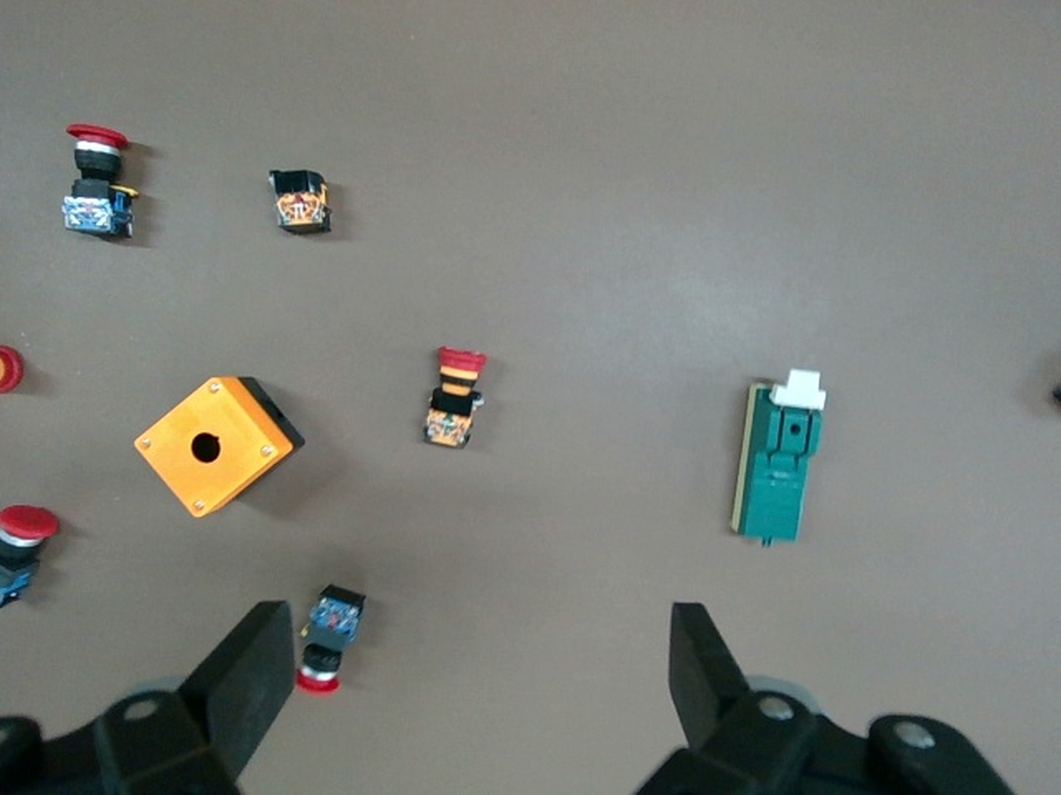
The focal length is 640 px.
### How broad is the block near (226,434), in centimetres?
9.4 centimetres.

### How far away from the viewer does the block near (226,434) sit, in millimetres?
456 millimetres.

